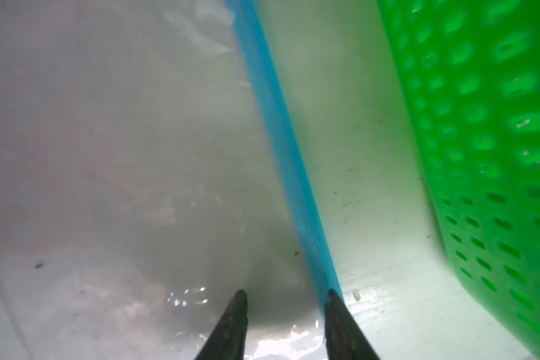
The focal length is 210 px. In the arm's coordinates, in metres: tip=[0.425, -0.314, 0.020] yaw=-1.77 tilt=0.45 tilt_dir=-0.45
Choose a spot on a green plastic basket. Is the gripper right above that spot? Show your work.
Green plastic basket: at (490, 59)
Going straight down, the gripper lands at: (284, 294)
Offset right in the picture ≈ 0.054 m
Offset up in the picture ≈ 0.083 m
Picture right, in the arm's axes = (cos(yaw), sin(yaw)) = (cos(-1.77), sin(-1.77)) = (-0.198, -0.980)
Picture up, in the arm's axes = (-sin(yaw), cos(yaw)) = (0.980, -0.198)
Move = offset right × picture right + offset up × picture up = 0.054 × (-0.198, -0.980) + 0.083 × (0.980, -0.198) = (0.071, -0.069) m
New position = tip + move = (0.425, -0.314) + (0.071, -0.069) = (0.496, -0.383) m
Distance to move = √(0.071² + (-0.069)²) = 0.099 m
Lined up (within 0.02 m)? 0.099 ≥ 0.02, so no
